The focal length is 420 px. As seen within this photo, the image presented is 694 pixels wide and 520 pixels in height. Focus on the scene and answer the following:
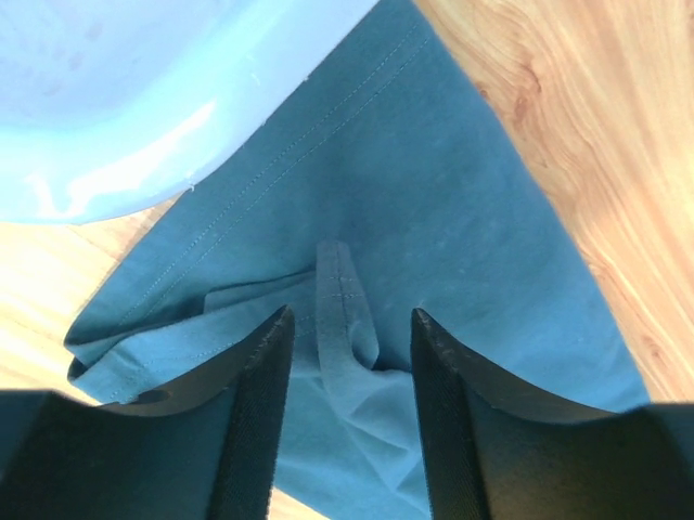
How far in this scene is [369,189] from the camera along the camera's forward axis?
0.578 feet

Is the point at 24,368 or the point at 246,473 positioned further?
the point at 24,368

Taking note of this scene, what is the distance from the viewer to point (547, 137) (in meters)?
0.185

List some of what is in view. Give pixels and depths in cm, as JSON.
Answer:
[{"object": "shirt", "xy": [455, 206], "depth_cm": 18.1}]

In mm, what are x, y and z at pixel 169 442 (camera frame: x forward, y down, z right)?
(51, 22, -22)

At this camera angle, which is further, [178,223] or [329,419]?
[329,419]

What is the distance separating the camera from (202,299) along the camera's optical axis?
180 millimetres

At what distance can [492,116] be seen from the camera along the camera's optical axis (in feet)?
0.552

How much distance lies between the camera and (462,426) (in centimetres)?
8.0

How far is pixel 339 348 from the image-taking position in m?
0.156

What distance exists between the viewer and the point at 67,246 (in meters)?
0.165

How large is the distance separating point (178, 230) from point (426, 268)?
0.353 feet

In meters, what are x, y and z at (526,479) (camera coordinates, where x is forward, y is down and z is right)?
(0.056, 0.029, 0.023)

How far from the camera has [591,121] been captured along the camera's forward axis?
7.31 inches

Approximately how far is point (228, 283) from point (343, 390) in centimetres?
6.6

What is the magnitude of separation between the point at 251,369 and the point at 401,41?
12.8 cm

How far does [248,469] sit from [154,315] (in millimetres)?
114

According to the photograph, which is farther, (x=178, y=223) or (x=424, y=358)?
(x=178, y=223)
